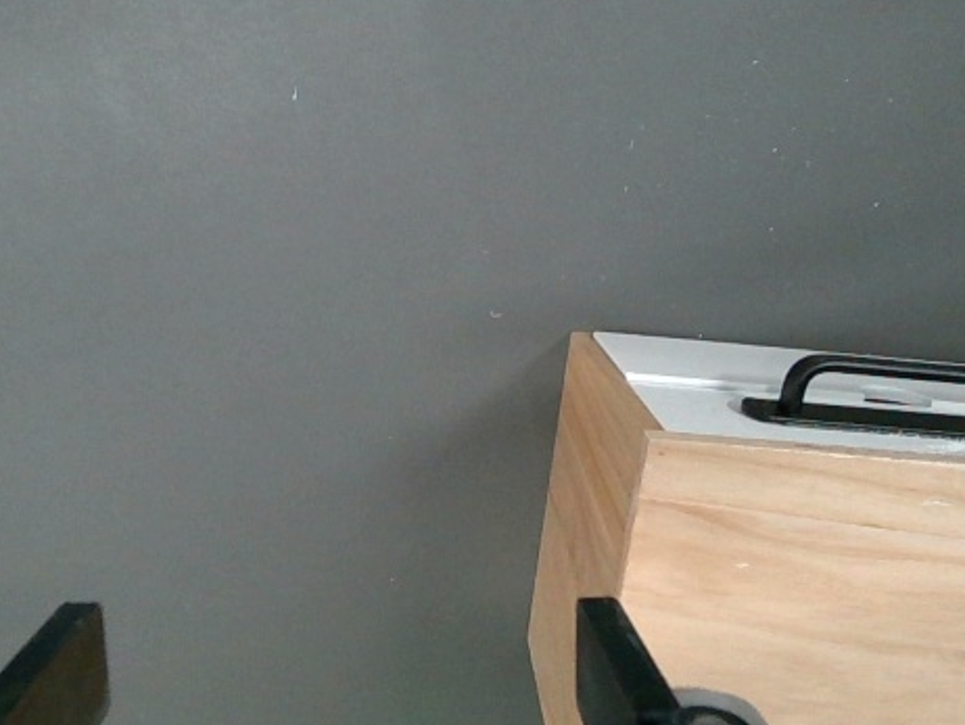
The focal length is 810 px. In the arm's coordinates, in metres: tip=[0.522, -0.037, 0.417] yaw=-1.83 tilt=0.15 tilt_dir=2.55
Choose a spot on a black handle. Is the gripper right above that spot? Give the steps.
Black handle: at (790, 410)
Going straight down, the gripper lands at: (409, 297)
Offset right in the picture: about 0.201 m
Offset up in the picture: about -0.034 m
Picture right, in the arm's axes = (cos(yaw), sin(yaw)) = (cos(-1.83), sin(-1.83)) = (-0.256, -0.967)
Picture up, in the arm's axes = (-sin(yaw), cos(yaw)) = (0.967, -0.256)
Move = offset right * picture right + offset up * picture up = 0.201 * (-0.256, -0.967) + (-0.034) * (0.967, -0.256) = (-0.084, -0.186) m
New position = tip + move = (0.522, -0.037) + (-0.084, -0.186) = (0.438, -0.223) m
Distance to move = sqrt((-0.084)^2 + (-0.186)^2) = 0.204 m
Lined up (within 0.02 m)? 0.204 >= 0.02, so no
